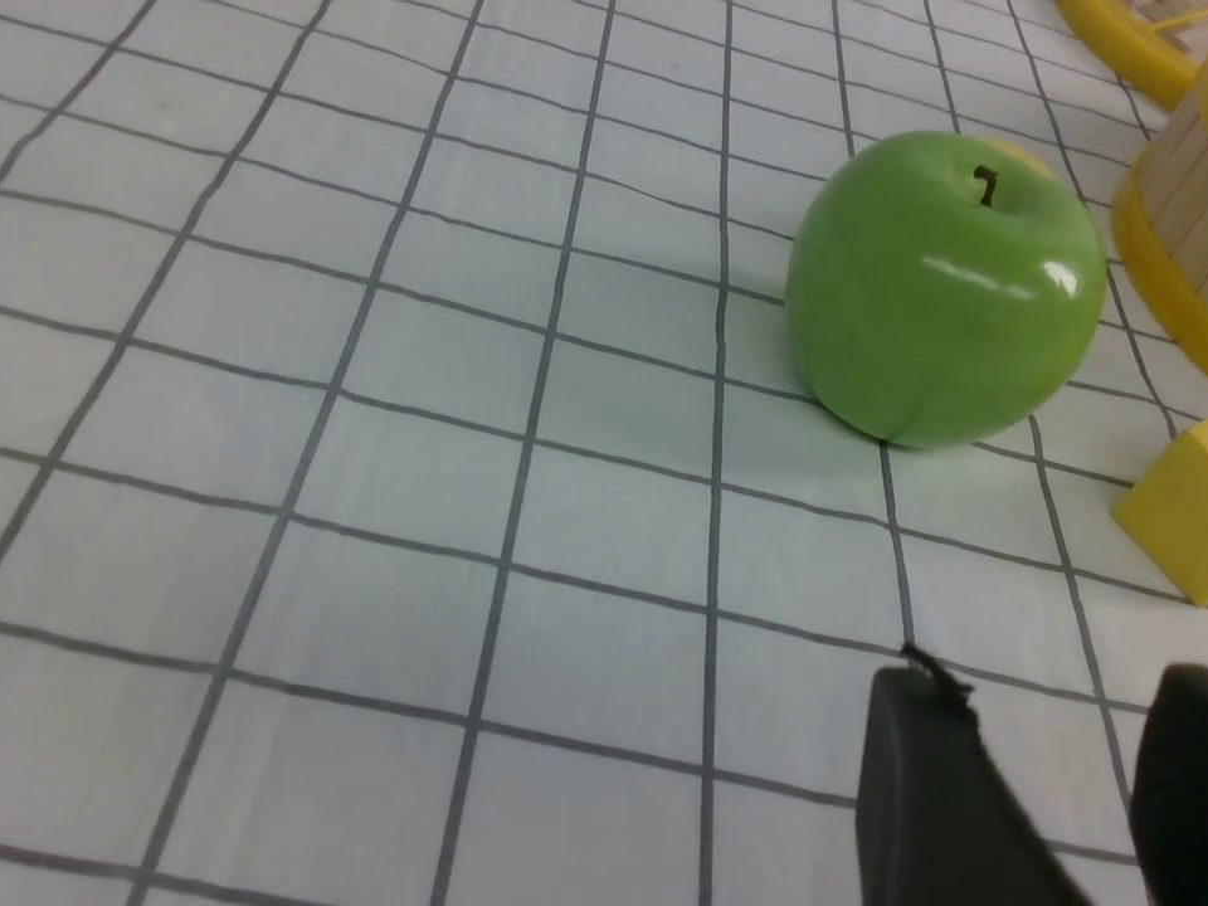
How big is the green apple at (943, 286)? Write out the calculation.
Real span ≈ 8.0 cm
Edges: (895, 441), (989, 142)
Apparent span = √((989 − 895)² + (441 − 142)²) = 313 px
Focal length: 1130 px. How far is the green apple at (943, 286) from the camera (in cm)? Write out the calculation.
Distance from the camera = focal length × real span ÷ apparent span = 1130 × 8.0 ÷ 313 = 28.9 cm
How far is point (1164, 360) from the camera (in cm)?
38.9
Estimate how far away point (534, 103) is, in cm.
39.0
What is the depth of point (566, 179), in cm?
36.5
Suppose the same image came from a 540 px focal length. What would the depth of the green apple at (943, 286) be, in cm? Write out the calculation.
Distance from the camera = focal length × real span ÷ apparent span = 540 × 8.0 ÷ 313 = 13.8 cm
